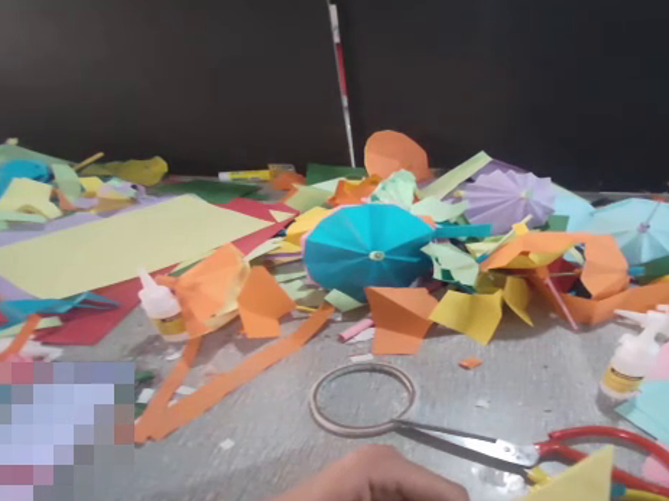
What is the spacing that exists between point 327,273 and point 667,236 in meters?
0.39

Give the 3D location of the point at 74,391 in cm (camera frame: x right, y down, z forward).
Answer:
(-19.7, 14.7, 38.7)

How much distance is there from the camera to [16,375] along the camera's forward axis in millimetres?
501

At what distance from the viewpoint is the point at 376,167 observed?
72.9 cm

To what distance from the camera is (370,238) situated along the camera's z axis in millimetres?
474

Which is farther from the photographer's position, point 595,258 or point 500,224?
point 500,224

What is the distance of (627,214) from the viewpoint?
1.698ft

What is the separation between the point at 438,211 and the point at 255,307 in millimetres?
282

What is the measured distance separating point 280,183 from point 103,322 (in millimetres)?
434

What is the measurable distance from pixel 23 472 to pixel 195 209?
1.663 feet

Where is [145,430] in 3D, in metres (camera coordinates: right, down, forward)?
(-0.141, 0.184, 0.367)

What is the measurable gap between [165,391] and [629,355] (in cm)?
37.7

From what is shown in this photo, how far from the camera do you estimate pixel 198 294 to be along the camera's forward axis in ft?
1.44

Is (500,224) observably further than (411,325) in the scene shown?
Yes

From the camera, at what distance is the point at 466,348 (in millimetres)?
414

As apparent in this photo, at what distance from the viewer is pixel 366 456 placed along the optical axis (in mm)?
223

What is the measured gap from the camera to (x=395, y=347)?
0.42m

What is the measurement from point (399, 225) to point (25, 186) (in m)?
0.61

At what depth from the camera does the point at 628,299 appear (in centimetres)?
42.7

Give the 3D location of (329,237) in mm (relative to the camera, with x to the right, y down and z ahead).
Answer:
(-1, -16, 478)
